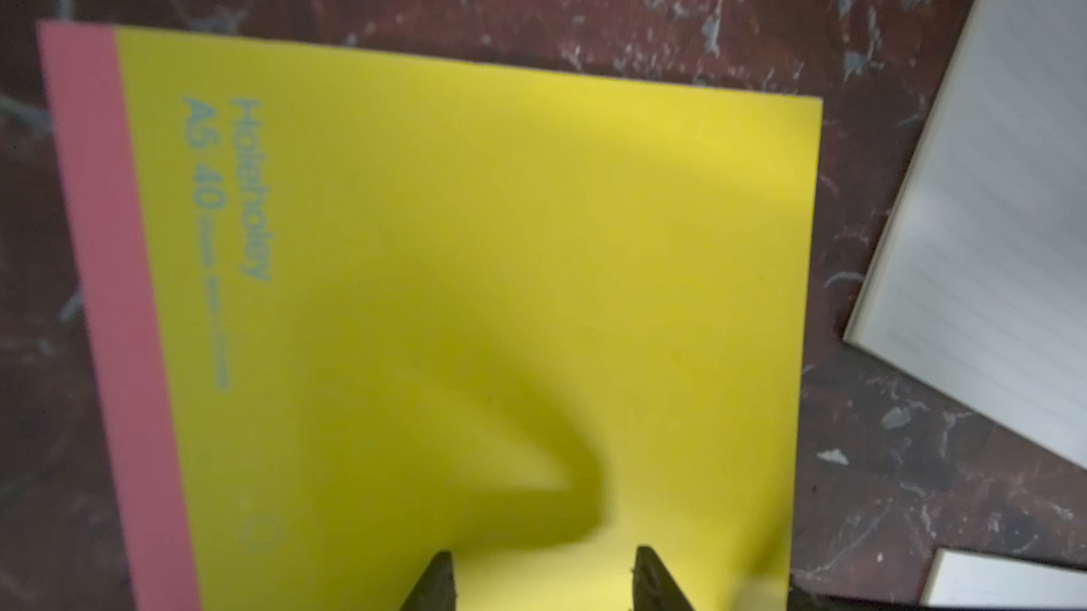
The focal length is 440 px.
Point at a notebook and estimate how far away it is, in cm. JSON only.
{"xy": [442, 286], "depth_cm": 9.0}
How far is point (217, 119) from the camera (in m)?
0.07
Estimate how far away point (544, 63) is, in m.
0.09
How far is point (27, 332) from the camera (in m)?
0.07
